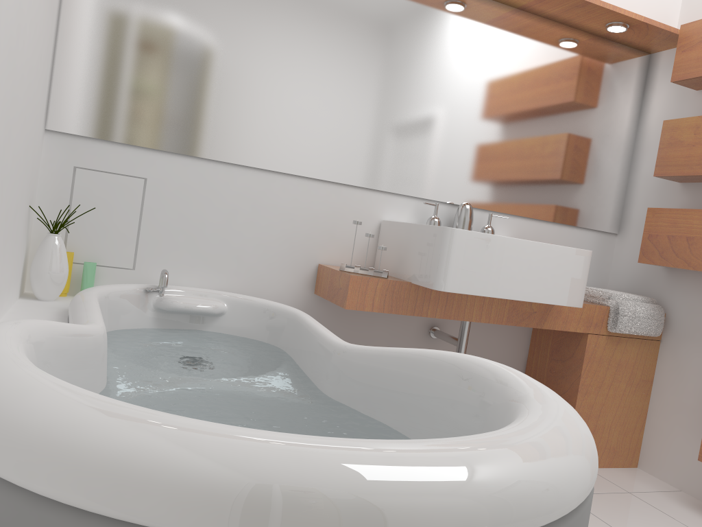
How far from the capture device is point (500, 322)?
2.38 m

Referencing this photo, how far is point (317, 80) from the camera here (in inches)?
93.2

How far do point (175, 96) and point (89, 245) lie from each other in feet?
2.00

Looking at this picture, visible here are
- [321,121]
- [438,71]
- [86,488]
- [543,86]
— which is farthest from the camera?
[543,86]

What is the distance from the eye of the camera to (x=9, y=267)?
5.41 ft

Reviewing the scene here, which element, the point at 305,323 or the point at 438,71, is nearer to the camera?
the point at 305,323

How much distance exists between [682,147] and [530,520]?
236 centimetres

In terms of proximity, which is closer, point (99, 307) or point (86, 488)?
point (86, 488)

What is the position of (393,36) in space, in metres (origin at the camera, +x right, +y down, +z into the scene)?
(0.17, -0.92, 2.46)

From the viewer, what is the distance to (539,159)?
2786 mm

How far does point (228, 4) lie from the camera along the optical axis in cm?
221

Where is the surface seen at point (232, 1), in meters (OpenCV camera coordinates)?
(-0.43, -0.96, 2.22)

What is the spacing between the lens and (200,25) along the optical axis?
2.19 m

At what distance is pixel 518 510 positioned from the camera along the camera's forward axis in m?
0.63

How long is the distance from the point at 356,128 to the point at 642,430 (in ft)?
6.06

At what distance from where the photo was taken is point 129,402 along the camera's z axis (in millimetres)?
1296

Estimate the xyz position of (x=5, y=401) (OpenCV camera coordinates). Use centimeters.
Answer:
(-36, 14, 63)

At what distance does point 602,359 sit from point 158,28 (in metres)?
2.20

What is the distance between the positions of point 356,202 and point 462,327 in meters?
0.67

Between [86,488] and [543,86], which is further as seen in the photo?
[543,86]

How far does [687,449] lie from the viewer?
2.53 m

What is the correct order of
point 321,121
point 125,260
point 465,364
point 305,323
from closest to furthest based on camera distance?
point 465,364 → point 305,323 → point 125,260 → point 321,121

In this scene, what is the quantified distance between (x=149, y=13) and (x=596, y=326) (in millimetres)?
2122
